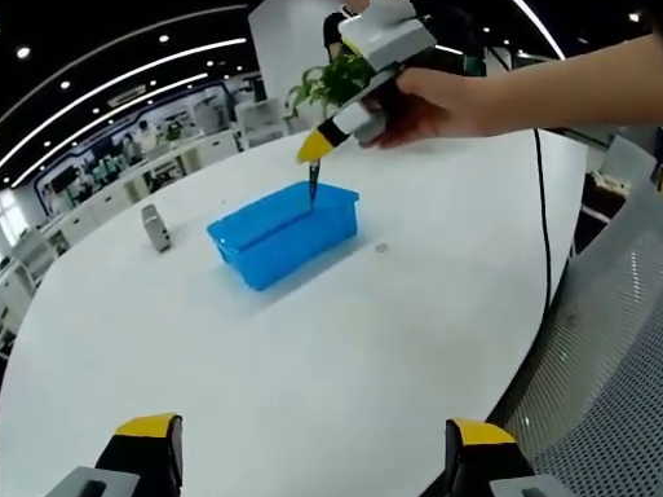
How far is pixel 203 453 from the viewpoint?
14.0cm

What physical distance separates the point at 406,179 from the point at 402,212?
0.147 m

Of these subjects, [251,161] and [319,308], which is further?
[251,161]

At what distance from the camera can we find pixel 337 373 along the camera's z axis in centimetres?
19.2

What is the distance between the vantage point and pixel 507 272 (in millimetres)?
253

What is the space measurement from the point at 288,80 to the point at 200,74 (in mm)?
2893

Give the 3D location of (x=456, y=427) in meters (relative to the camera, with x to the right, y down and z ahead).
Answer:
(0.051, 0.068, 0.082)

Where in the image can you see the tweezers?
(313, 183)

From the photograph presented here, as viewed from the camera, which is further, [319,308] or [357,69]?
[357,69]

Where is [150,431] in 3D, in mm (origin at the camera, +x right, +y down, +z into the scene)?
(-69, 67, 68)

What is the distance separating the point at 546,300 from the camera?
21.0cm

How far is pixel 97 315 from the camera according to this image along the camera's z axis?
0.303 m

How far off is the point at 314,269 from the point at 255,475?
0.219m

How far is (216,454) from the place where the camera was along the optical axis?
0.459 ft

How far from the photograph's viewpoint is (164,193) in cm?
81.7

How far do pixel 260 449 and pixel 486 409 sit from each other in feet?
0.532

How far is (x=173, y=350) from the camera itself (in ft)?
0.758
